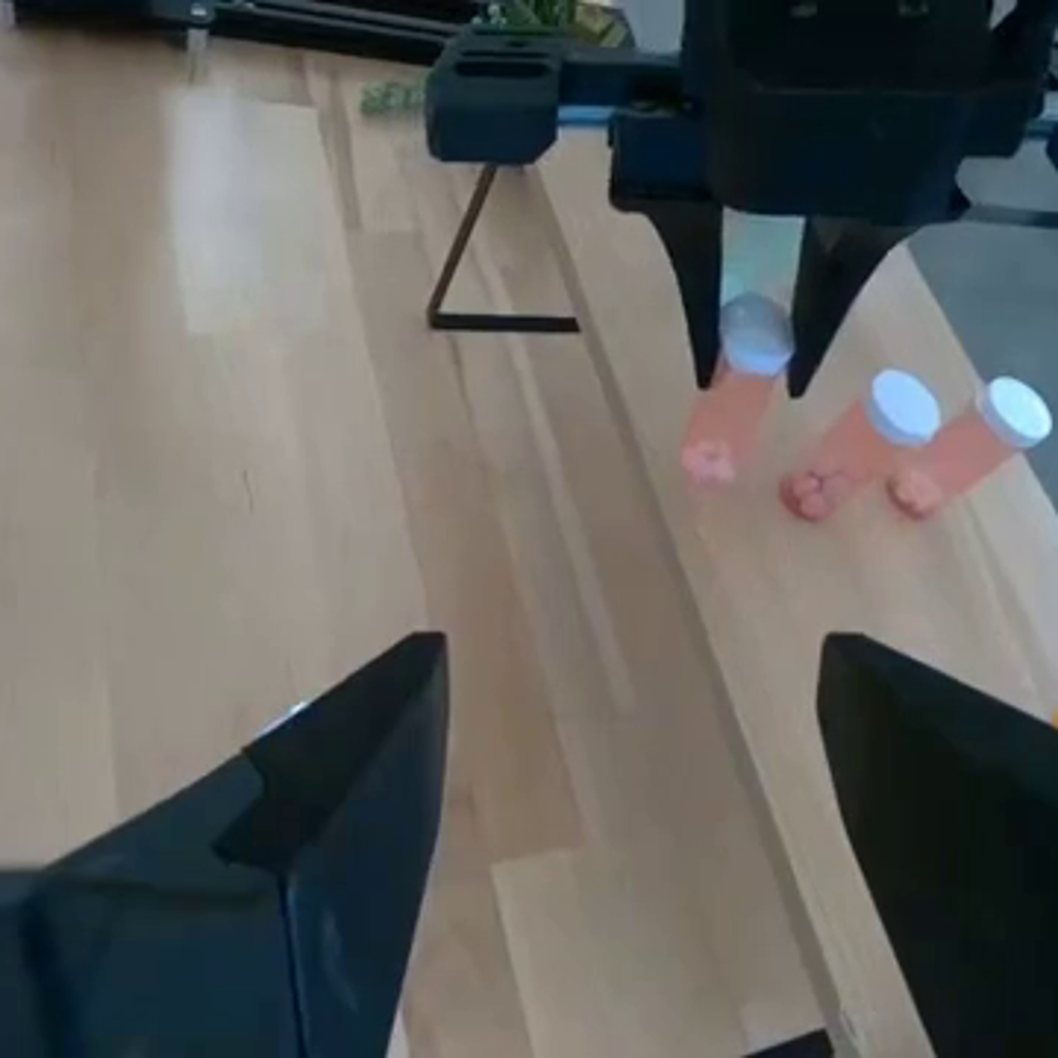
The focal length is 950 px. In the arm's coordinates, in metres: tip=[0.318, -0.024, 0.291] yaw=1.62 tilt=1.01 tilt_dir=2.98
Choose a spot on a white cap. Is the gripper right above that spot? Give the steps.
White cap: pixel (1015, 409)
Going straight down, the gripper lands at: (297, 1020)
Gap right in the image ~ 0.200 m
Gap up in the image ~ 0.177 m
Image right, in the arm's axes = (cos(yaw), sin(yaw)) = (cos(1.62), sin(1.62)) = (-0.049, 0.999)
Image up, in the arm's axes = (-sin(yaw), cos(yaw)) = (-0.999, -0.049)
Move = gap right * image right + gap up * image up = 0.200 * (-0.049, 0.999) + 0.177 * (-0.999, -0.049) = (-0.187, 0.191) m
Target = tip + move = (0.318, -0.024) + (-0.187, 0.191) = (0.131, 0.167) m
Distance to move = sqrt((-0.187)**2 + 0.191**2) = 0.267 m
Lined up (within 0.02 m)? 0.267 >= 0.02, so no
